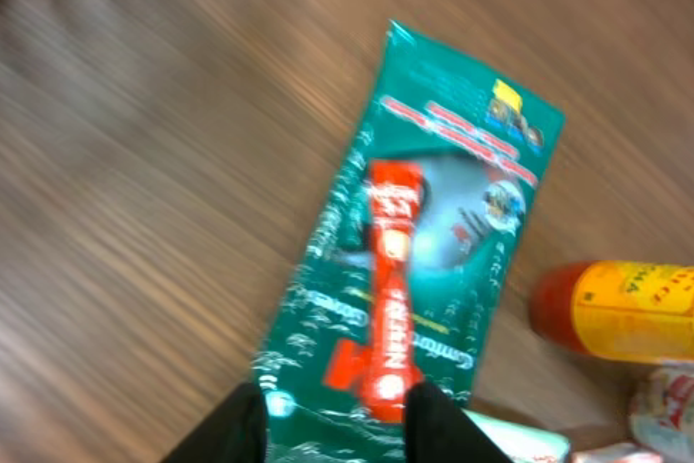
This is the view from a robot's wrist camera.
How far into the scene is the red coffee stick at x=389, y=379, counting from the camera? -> 26.9 cm
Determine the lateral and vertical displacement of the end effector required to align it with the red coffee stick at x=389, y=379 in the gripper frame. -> 2.8 cm right / 11.7 cm down
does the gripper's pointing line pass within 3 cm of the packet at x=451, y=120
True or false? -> false
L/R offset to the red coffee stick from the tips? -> 2.8 cm right
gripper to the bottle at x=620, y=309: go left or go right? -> right
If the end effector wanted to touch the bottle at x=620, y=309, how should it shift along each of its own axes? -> 15.0 cm right / 6.8 cm down / 13.6 cm forward
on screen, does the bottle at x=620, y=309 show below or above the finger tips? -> above
